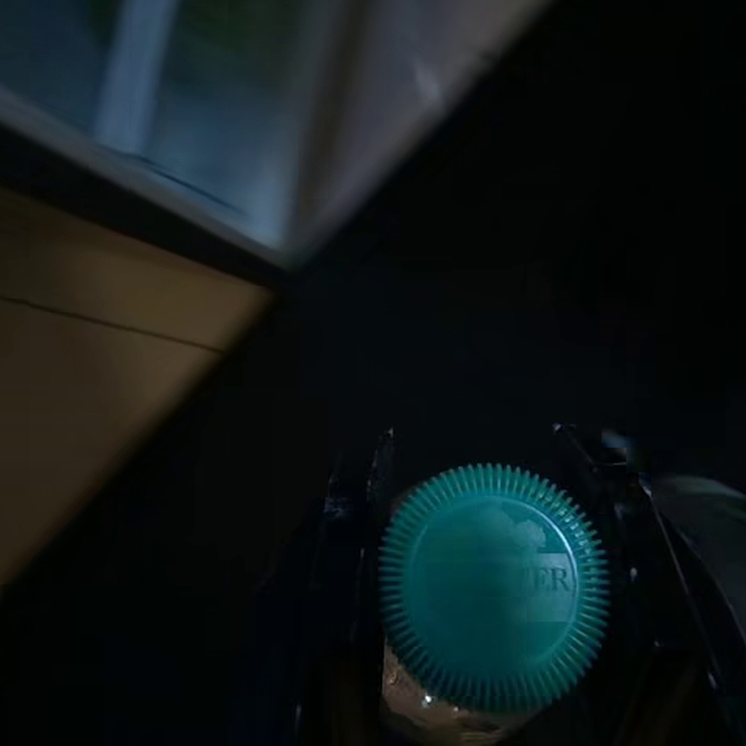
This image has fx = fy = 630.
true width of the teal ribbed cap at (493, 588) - 0.03 metres
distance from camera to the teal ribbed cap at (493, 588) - 0.07 metres
